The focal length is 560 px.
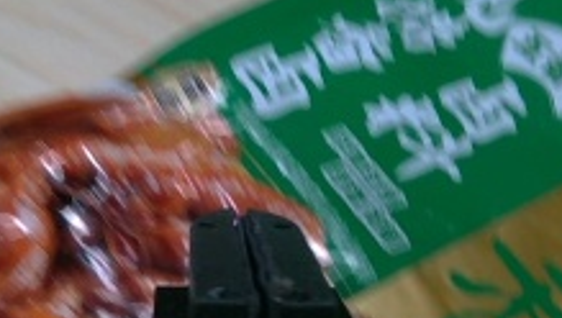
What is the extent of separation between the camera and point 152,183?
149 mm

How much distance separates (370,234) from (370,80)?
54 mm

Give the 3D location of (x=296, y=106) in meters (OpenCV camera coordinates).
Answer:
(0.004, -0.015, 0.173)

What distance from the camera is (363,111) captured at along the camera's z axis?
17.4cm

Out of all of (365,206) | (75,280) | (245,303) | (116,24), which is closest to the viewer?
(245,303)

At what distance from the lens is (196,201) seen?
0.483 ft

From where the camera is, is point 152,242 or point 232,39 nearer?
point 152,242

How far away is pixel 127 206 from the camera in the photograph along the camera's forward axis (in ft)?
0.470

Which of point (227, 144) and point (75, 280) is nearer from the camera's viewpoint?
point (75, 280)

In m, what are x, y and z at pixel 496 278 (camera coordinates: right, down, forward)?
(0.053, 0.030, 0.147)

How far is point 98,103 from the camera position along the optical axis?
0.561 ft

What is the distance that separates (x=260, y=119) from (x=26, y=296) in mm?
83

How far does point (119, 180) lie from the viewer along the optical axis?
14.8cm

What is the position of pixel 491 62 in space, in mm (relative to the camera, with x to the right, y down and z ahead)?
(64, -29, 190)

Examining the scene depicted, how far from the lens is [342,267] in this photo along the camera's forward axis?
142 mm

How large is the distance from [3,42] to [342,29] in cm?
11.8

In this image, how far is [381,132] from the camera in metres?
0.170

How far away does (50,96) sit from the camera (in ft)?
0.577

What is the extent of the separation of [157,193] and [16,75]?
0.077m

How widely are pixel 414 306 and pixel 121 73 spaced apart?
0.117 meters

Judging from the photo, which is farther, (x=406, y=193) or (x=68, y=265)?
(x=406, y=193)

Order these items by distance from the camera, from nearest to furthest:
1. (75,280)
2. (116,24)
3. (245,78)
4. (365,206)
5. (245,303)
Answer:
(245,303) → (75,280) → (365,206) → (245,78) → (116,24)

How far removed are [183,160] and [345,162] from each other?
45 millimetres
